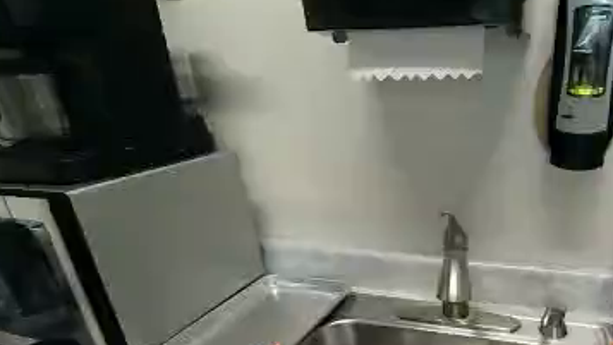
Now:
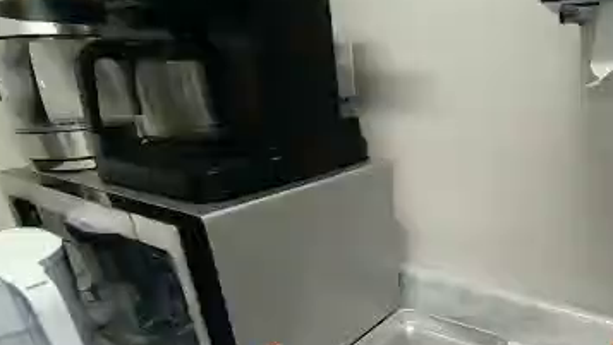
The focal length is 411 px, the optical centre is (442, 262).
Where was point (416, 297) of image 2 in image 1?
[278, 264]
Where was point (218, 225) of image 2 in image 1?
[83, 199]
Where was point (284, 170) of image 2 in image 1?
[136, 158]
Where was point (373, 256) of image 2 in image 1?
[230, 229]
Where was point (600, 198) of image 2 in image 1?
[399, 166]
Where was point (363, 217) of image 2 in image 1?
[215, 195]
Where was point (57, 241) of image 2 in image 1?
out of view
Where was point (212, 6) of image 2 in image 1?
[59, 32]
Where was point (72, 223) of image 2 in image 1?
out of view
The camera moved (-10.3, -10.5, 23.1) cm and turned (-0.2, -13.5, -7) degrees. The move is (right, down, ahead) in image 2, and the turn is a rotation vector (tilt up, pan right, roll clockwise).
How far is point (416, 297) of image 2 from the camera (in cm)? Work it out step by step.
In image 1: (278, 264)
Lens distortion: small
Without the rotation = (278, 264) rotated by (0.2, 13.5, 7) degrees = (383, 249)
Shift in y = 249 - 297 = -48 px
Pixels from centre = 249 - 262 = -13 px
Depth = (focal length · move down - pixels from centre · move ahead) / shift = (411 · (-10.5) - (-13) · 23.1) / (-48) = (-4315.5 - (-300.3)) / (-48) = -4015.2 / (-48) = 83.6 cm
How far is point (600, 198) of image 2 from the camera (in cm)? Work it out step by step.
In image 1: (399, 166)
Lens distortion: small
Without the rotation = (399, 166) rotated by (0.2, 13.5, 7) degrees = (508, 165)
Shift in x = 508 - 600 = -92 px
Pixels from centre = 508 - 442 = 66 px
Depth = (focal length · move right - pixels from centre · move ahead) / shift = (411 · (-10.3) - 66 · 23.1) / (-92) = (-4233.3 - 1524.6) / (-92) = -5757.9 / (-92) = 62.6 cm
